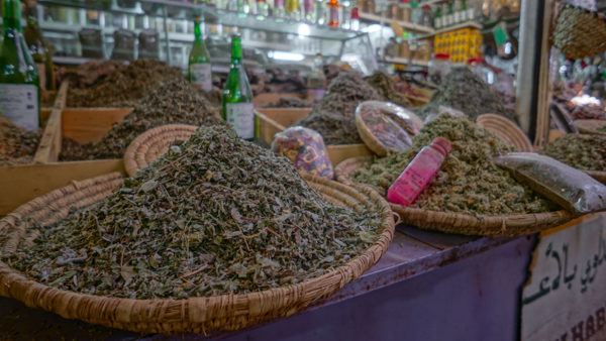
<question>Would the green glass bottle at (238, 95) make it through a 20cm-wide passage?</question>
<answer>Yes</answer>
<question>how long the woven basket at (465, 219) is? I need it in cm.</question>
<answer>43cm</answer>
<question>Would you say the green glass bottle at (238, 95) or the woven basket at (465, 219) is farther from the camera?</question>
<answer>The green glass bottle</answer>
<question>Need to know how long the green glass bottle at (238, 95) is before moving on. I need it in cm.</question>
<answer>28cm</answer>
